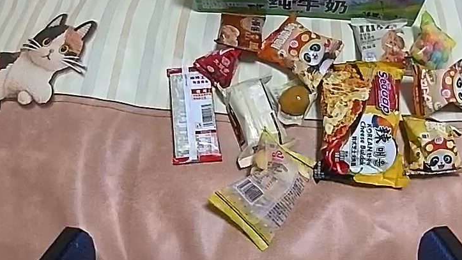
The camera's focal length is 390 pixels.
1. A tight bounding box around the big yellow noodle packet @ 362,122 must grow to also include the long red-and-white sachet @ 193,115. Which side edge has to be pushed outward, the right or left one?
left
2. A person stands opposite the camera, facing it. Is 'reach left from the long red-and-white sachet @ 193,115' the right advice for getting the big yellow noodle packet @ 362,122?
yes
